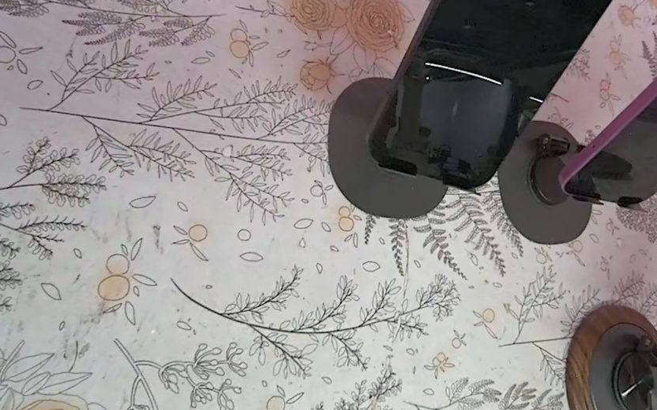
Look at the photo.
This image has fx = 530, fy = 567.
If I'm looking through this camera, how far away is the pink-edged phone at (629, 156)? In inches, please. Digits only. 11.0
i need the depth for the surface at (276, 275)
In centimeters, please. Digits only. 29.3
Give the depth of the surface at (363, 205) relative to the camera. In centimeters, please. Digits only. 31.1
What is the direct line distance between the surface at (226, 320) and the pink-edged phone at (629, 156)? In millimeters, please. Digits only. 234
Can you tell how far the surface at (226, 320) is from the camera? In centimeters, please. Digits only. 28.3
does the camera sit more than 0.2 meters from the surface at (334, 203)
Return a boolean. True
